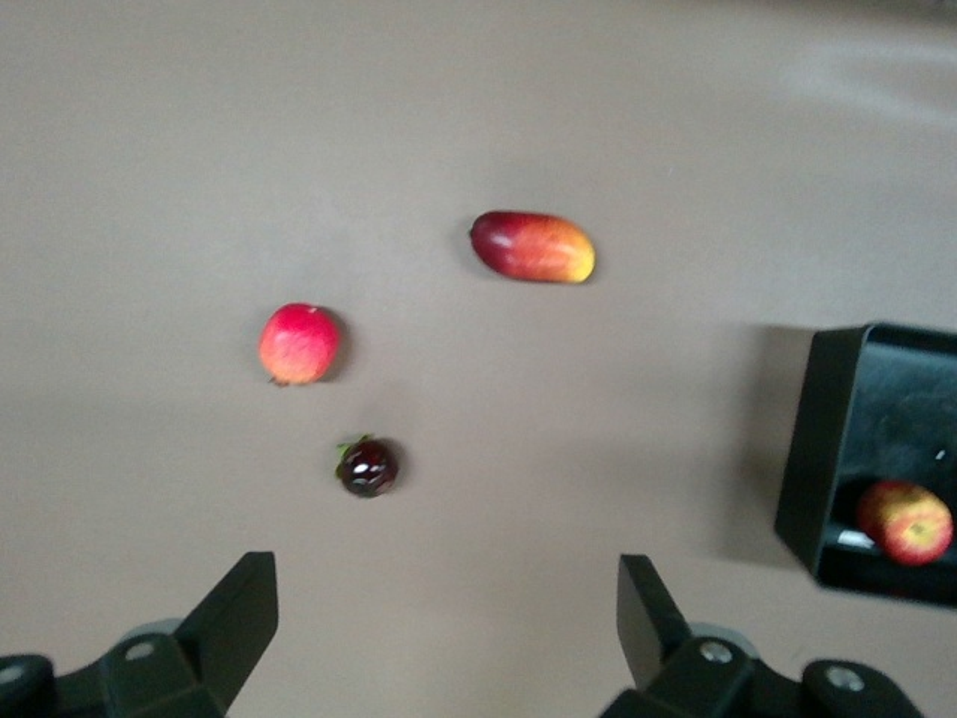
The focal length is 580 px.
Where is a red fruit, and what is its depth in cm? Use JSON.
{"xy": [301, 335], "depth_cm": 55.4}
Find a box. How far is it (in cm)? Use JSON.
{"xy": [875, 419], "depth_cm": 59.1}
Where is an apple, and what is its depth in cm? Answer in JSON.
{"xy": [902, 515], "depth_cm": 53.6}
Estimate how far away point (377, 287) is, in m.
0.609
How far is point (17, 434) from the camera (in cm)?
64.6
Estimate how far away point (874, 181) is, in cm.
57.2
